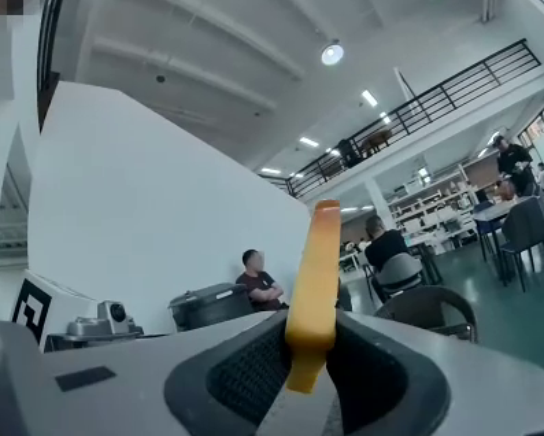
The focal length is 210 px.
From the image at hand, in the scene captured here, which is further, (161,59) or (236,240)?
(161,59)

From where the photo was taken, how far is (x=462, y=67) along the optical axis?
109.43 inches

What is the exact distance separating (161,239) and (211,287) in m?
0.702

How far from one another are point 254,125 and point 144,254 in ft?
19.634

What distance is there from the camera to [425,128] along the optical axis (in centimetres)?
343.8

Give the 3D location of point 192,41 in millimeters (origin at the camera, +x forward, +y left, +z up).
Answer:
(3590, 1863, 3720)

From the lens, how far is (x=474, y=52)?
2.452 m

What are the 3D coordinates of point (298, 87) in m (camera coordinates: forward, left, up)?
(5.603, -0.681, 3.978)

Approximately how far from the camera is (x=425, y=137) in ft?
11.514

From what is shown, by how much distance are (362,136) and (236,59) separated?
149.03 inches

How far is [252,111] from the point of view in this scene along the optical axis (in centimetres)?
601.1

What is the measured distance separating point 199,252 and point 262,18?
4876mm

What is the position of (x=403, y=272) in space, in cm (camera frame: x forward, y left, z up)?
(163.3, -118.8, -51.5)

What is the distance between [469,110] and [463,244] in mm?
2880

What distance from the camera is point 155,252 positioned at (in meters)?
1.765

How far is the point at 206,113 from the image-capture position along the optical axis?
5.566 metres

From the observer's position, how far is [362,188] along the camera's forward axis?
4.960 m

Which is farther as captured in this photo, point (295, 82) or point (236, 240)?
point (295, 82)

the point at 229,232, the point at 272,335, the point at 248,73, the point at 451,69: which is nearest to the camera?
the point at 272,335

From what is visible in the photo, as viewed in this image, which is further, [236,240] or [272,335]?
[236,240]

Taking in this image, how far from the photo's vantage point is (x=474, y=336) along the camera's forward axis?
1.278ft

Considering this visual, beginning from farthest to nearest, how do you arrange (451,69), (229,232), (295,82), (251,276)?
1. (295,82)
2. (451,69)
3. (229,232)
4. (251,276)

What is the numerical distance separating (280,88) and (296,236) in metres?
4.680
